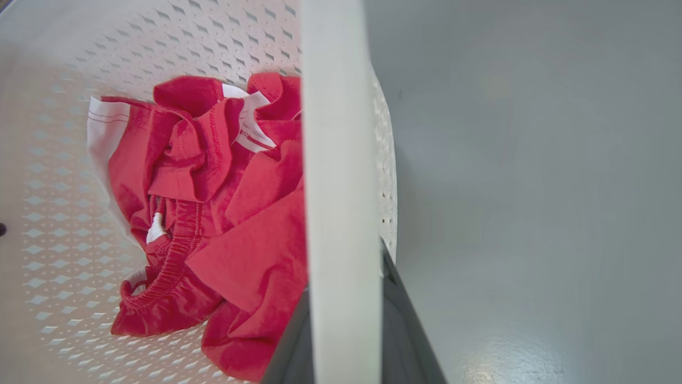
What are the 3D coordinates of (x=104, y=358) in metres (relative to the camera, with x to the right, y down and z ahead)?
(-0.175, 0.122, 0.199)

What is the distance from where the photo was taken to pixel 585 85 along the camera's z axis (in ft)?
0.54

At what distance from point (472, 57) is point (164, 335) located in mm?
303

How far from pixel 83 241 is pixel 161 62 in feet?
0.55

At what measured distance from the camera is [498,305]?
172mm

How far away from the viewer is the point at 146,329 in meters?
0.21

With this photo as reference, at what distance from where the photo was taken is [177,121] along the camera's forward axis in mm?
230

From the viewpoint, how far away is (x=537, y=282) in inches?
6.48

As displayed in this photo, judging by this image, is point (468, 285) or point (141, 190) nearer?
point (468, 285)

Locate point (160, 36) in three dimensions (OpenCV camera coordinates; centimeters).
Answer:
(-11.3, -9.7, 18.7)

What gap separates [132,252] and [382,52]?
28.2 cm

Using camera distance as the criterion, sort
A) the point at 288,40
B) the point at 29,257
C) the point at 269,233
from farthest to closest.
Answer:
the point at 29,257, the point at 288,40, the point at 269,233

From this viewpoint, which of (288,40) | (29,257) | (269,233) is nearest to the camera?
(269,233)

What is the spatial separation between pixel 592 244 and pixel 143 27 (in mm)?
296

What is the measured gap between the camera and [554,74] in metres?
0.17

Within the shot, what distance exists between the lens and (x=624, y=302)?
15.2 cm

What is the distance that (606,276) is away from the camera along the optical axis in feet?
0.51

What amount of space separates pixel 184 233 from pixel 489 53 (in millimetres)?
245

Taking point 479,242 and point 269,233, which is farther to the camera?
point 479,242

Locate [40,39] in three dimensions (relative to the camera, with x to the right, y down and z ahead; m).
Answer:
(-0.190, -0.097, 0.183)

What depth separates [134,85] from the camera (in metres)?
0.23

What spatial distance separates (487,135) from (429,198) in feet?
0.17
